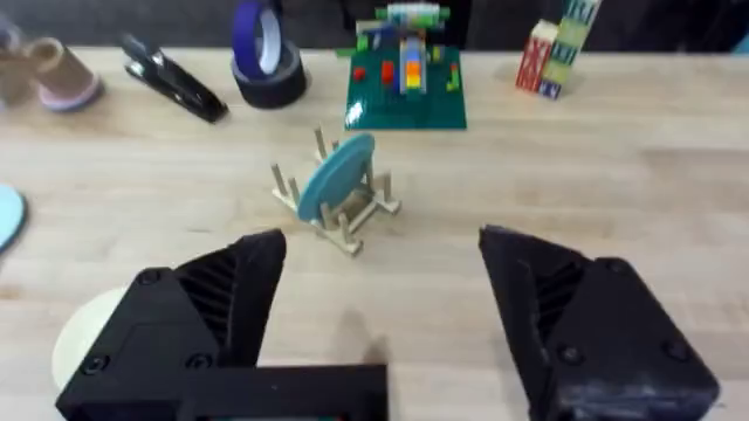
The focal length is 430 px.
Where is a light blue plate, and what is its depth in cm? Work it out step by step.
Position in the image: (342, 170)
Opposite edges: (297, 216), (373, 140)
Size in the image = √((373 − 297)² + (216 − 140)²) = 107 px
Physical size ≈ 10.6 cm
Distance from the camera = focal length × physical size / size in the image = 430 × 10.6 / 107 = 42.6 cm
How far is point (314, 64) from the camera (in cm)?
63.3
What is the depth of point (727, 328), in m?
0.416
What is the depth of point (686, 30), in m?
1.674
